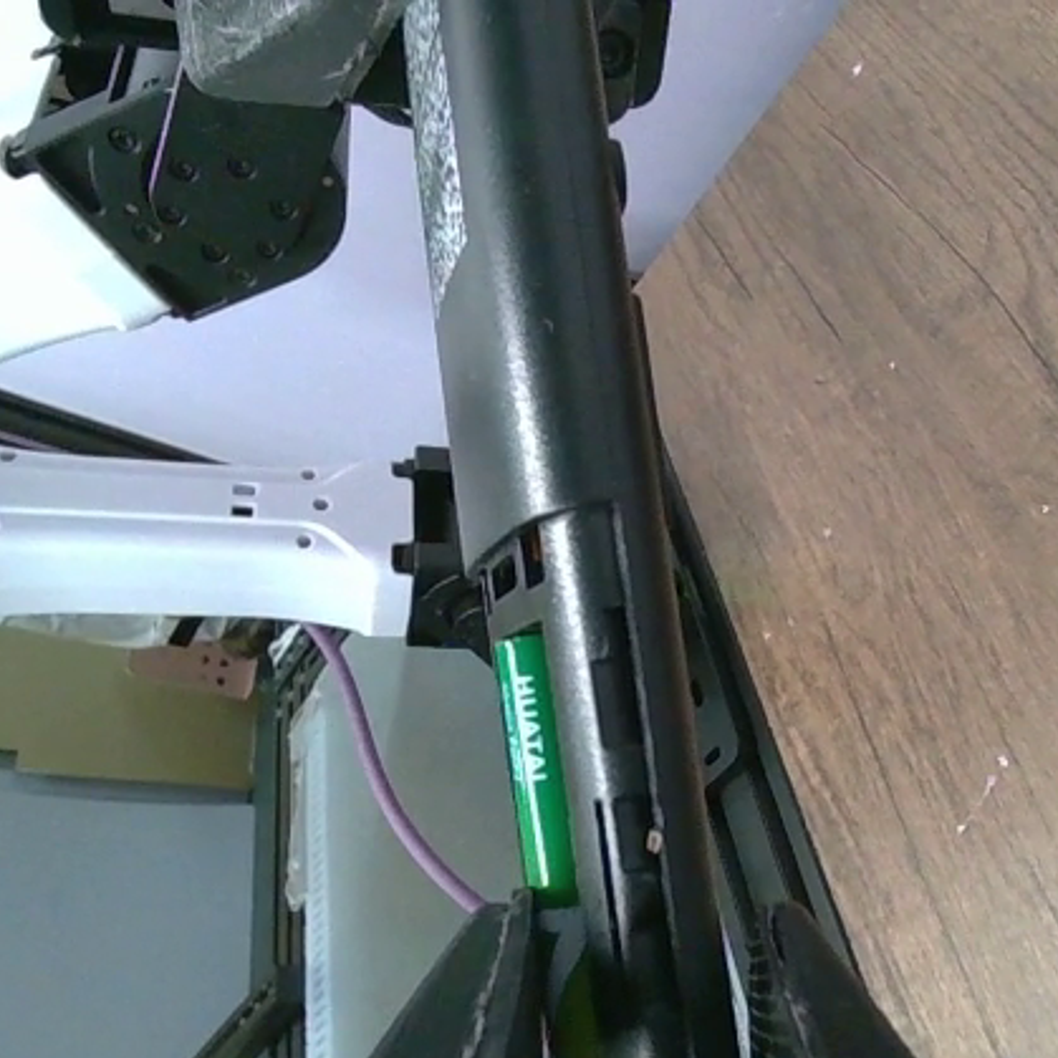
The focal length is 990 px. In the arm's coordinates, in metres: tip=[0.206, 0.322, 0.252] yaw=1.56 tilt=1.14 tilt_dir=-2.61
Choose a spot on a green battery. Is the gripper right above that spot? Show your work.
Green battery: at (521, 655)
Where the gripper would land: (688, 961)
Offset right in the image ~ 0.004 m
Offset up in the image ~ 0.024 m
Image right, in the arm's axes = (cos(yaw), sin(yaw)) = (cos(1.56), sin(1.56)) = (0.011, 1.000)
Image up, in the arm's axes = (-sin(yaw), cos(yaw)) = (-1.000, 0.011)
Move = offset right * image right + offset up * image up = 0.004 * (0.011, 1.000) + 0.024 * (-1.000, 0.011) = (-0.024, 0.004) m
New position = tip + move = (0.206, 0.322) + (-0.024, 0.004) = (0.182, 0.326) m
Distance to move = sqrt((-0.024)**2 + 0.004**2) = 0.024 m
Lined up (within 0.02 m)? 0.024 >= 0.02, so no
